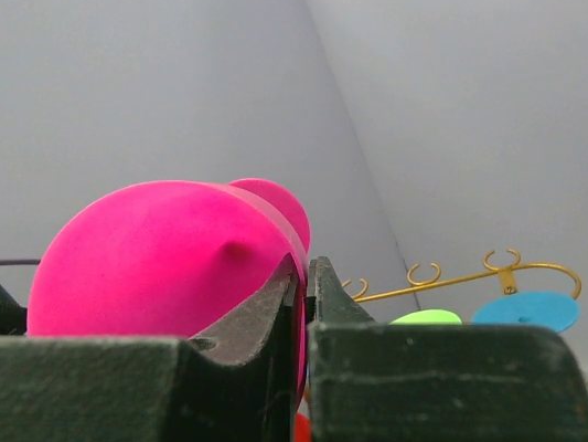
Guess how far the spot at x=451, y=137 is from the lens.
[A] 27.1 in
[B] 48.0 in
[A] 27.1 in
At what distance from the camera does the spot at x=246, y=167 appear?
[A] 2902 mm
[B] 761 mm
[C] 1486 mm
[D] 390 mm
[B] 761 mm
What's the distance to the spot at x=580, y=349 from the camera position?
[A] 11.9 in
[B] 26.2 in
[B] 26.2 in
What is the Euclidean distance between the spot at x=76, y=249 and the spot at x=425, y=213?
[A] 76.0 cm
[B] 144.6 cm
[A] 76.0 cm
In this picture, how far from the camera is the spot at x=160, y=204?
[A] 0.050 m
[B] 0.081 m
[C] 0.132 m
[C] 0.132 m
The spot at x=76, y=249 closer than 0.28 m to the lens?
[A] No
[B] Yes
[B] Yes
